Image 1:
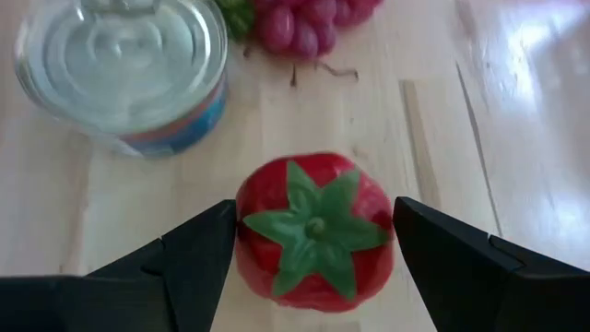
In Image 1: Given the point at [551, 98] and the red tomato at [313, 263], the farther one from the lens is the point at [551, 98].
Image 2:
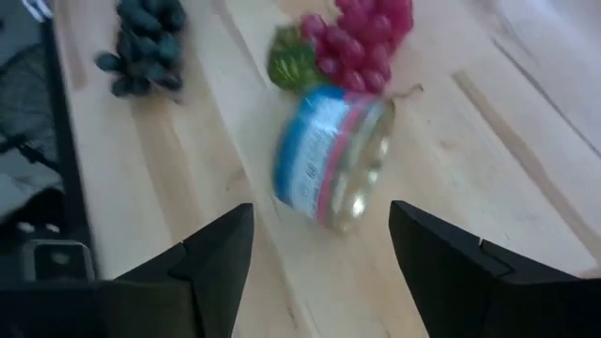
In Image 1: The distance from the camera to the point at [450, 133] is 18 cm.
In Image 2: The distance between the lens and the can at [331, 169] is 15 cm.
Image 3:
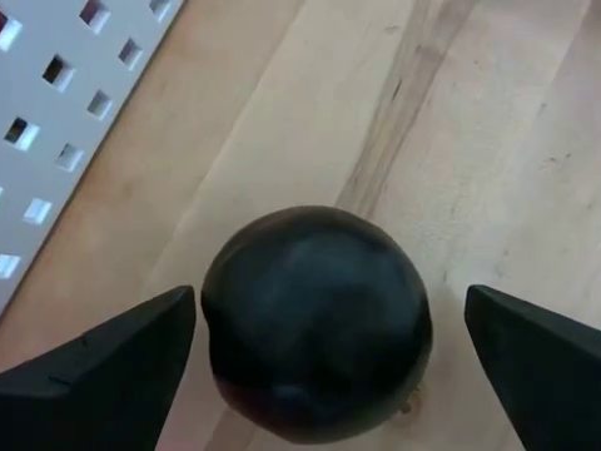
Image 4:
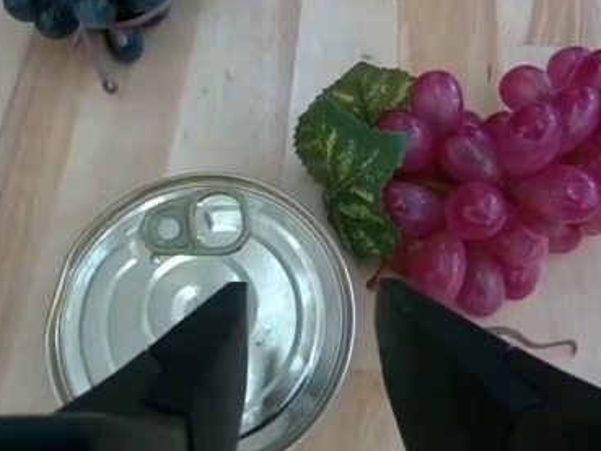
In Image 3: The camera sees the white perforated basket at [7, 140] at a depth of 11 cm.
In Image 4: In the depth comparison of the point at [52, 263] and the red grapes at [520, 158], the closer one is the red grapes at [520, 158].
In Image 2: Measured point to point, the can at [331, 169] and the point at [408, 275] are 7 cm apart.
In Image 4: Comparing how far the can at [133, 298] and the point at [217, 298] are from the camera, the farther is the can at [133, 298].
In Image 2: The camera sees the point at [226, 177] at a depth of 25 cm.
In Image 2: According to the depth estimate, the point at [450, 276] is 7 cm from the camera.
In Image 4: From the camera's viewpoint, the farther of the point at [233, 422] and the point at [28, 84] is the point at [28, 84].
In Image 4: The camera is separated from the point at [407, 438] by 9 cm.
